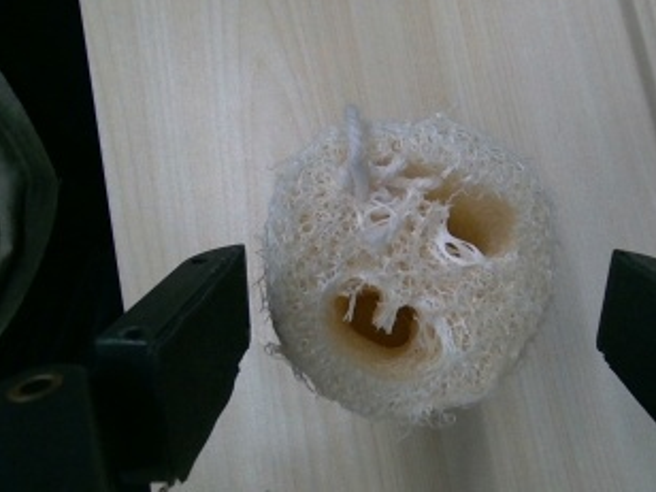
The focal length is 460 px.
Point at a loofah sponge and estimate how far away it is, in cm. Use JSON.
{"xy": [407, 250], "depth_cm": 8.9}
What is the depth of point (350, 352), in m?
0.09
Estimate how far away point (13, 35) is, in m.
0.28
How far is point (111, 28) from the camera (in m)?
0.19
